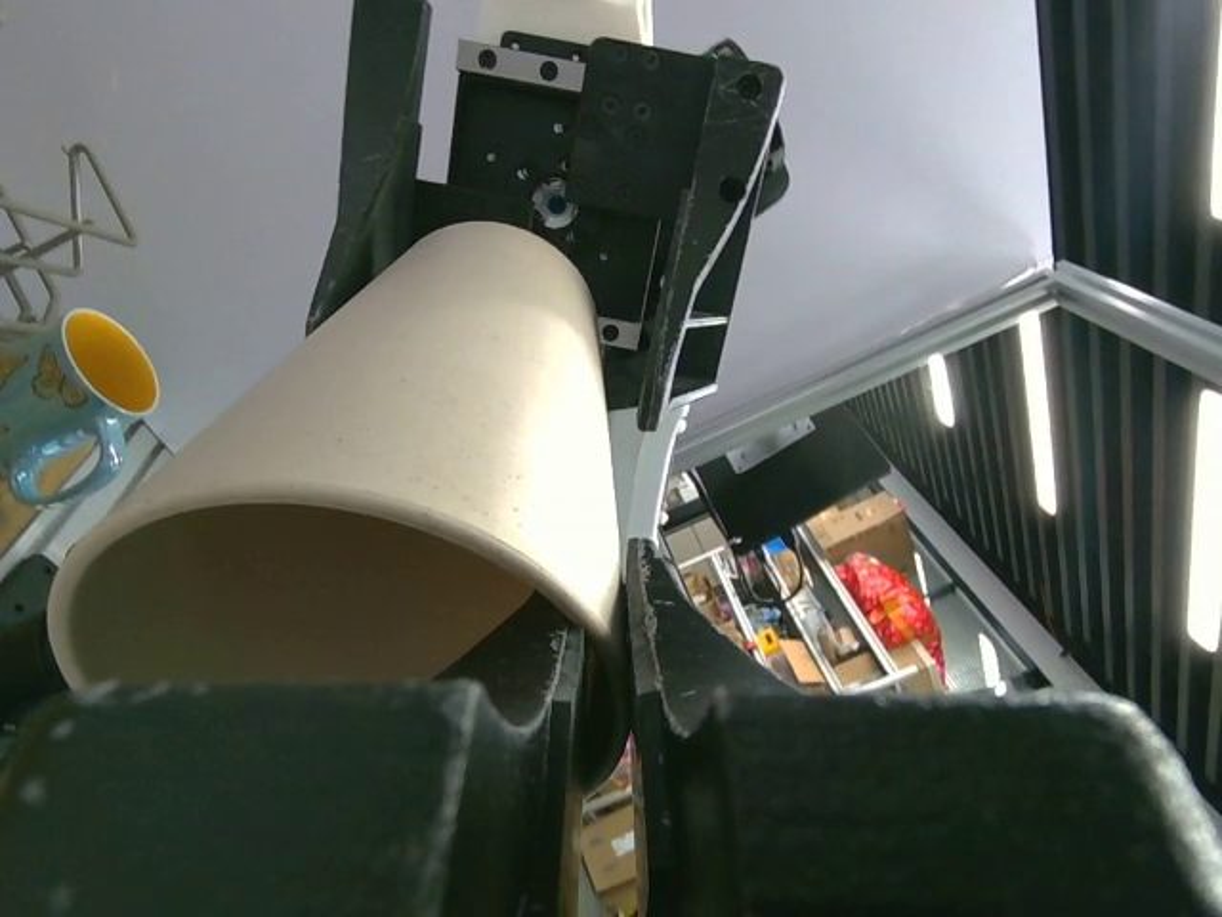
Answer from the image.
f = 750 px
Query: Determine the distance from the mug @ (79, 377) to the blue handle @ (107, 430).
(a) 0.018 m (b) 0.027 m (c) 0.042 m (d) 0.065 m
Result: (c) 0.042 m
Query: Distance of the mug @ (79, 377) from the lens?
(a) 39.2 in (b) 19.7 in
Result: (b) 19.7 in
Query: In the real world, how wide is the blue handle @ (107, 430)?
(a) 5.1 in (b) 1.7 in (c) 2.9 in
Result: (b) 1.7 in
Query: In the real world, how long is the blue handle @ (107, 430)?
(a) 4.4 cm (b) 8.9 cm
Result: (b) 8.9 cm
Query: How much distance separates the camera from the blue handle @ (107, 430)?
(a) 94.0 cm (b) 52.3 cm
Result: (b) 52.3 cm
